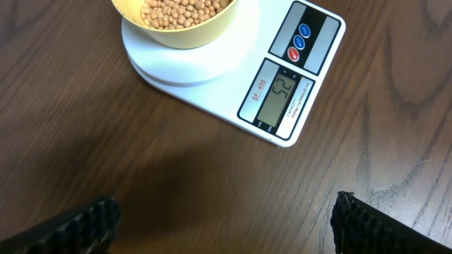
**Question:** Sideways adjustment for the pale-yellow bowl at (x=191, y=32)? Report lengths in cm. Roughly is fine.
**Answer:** Left: 3 cm

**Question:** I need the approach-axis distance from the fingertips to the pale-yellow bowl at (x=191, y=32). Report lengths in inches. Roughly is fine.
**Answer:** 5 in

